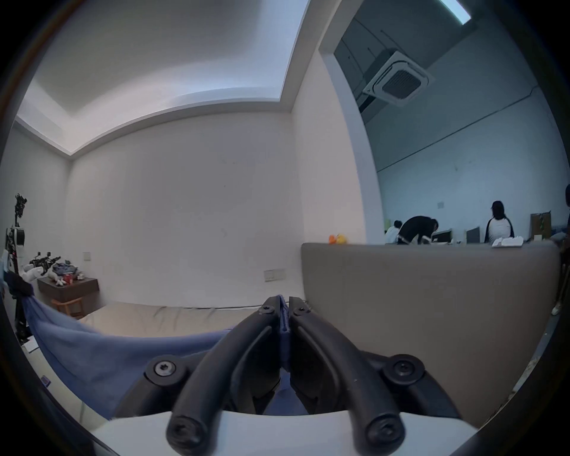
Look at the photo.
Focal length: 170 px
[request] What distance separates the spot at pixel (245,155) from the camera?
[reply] 57.2 in
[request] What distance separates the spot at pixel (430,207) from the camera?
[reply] 122.5 in
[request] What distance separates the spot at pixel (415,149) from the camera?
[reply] 127.1 in
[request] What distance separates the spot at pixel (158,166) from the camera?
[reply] 50.2 in
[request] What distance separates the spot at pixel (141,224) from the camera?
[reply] 47.2 in
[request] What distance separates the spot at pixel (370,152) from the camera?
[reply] 27.6 in
